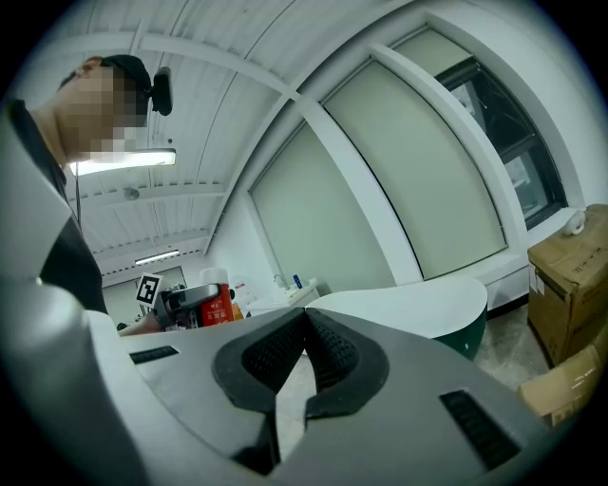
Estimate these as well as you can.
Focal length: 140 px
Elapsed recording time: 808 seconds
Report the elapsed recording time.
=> 808 seconds
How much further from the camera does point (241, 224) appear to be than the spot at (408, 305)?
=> approximately 1.51 metres
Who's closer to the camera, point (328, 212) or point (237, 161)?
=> point (328, 212)
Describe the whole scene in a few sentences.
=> A wide fisheye view shows a white room with a beamed ceiling, strip lights and large pale panels along one wall. A person in a dark cap with a blurred face stands at the left, near a gripper device with a black-and-white marker and a red container. Dark gripper jaws fill the foreground, with a white-topped surface behind them and brown boxes at the right.
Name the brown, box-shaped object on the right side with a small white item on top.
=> A cardboard box
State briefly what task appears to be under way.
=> Handling items with hand-held grippers
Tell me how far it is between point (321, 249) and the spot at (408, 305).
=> approximately 1.03 metres
